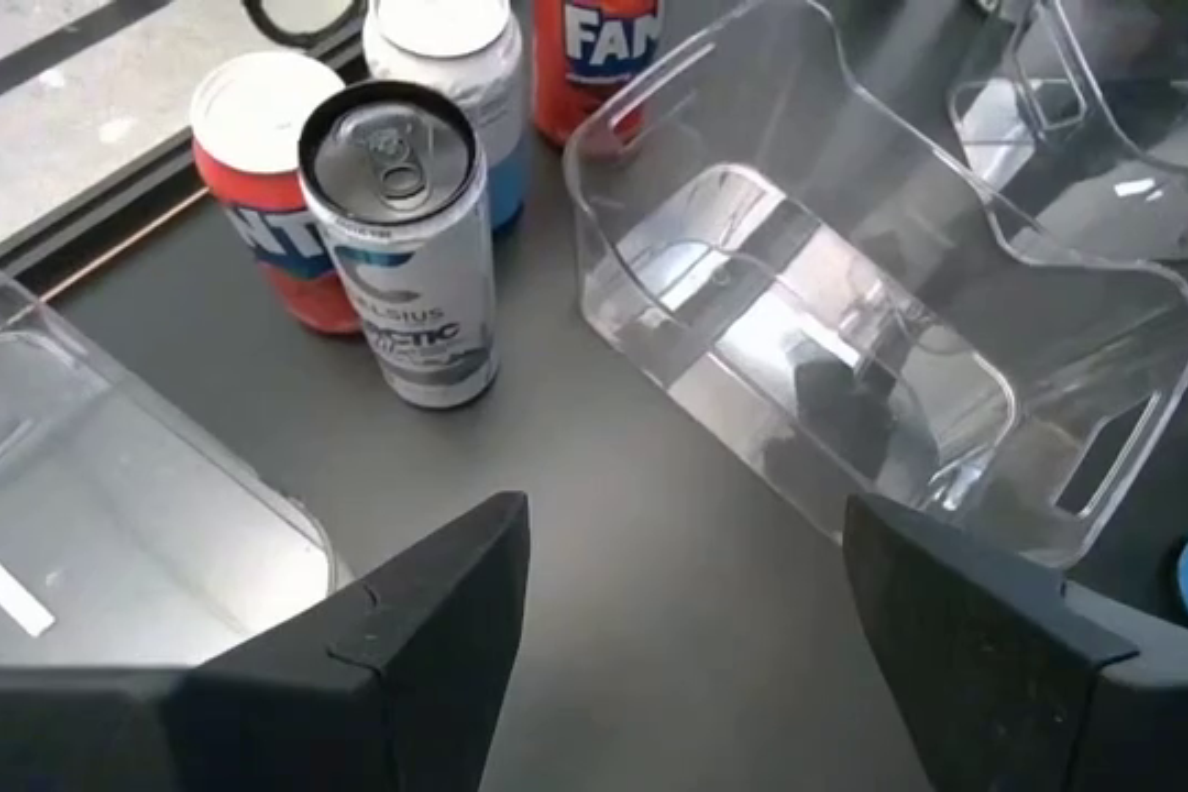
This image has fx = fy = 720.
(1) Does the blue-and-silver can located at x=390, y=150 measure under 30 mm across?
A) Yes B) No
Solution: B)
(2) which way must the blue-and-silver can located at x=390, y=150 travel sideways to end up centred in the photo?
A) left B) right
Solution: B)
(3) what's the camera-frame offset from the red can located at x=262, y=91 to the blue-and-silver can located at x=390, y=150 (left/right, up/down, forward/back)?
A) right 60 mm; up 36 mm; back 39 mm B) right 60 mm; down 36 mm; back 39 mm C) left 60 mm; down 36 mm; back 39 mm D) left 60 mm; up 36 mm; back 39 mm
Solution: B)
